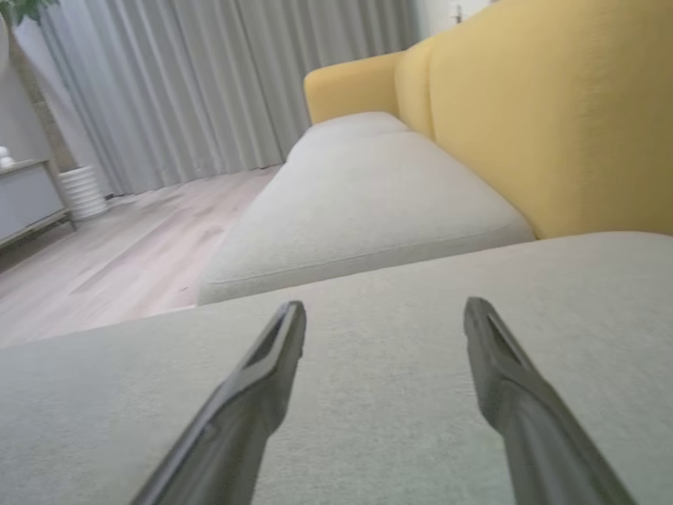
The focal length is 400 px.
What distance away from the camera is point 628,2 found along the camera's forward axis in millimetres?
435

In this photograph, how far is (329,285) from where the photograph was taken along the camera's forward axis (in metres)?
0.446

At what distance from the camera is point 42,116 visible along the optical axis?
3059mm

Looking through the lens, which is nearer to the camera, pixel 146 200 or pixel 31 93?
pixel 31 93

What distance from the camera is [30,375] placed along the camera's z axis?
0.393 m

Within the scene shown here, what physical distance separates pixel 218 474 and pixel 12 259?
3172 millimetres

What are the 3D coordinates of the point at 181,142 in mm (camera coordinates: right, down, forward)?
(-1353, -958, 3731)

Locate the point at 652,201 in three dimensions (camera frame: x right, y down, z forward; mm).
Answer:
(424, -71, 495)

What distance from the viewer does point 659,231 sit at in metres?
0.507

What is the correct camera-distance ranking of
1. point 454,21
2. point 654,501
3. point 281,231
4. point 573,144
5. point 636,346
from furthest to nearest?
point 454,21, point 281,231, point 573,144, point 636,346, point 654,501

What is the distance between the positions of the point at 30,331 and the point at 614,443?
1.791m

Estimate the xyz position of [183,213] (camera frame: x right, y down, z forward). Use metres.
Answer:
(-0.981, -0.247, 2.706)

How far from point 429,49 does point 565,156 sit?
3.830 feet

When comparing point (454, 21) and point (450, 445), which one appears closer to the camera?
point (450, 445)

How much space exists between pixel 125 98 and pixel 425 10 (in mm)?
2537

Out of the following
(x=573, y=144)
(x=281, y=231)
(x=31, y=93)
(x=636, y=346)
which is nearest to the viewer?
(x=636, y=346)

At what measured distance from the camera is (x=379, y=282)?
0.417 meters

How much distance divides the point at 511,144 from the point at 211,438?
752 millimetres

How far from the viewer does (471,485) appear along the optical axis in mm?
185

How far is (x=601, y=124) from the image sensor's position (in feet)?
1.583

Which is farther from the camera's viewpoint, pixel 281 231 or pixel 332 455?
pixel 281 231

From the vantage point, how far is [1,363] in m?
0.443

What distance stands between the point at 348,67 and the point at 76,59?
2345 millimetres
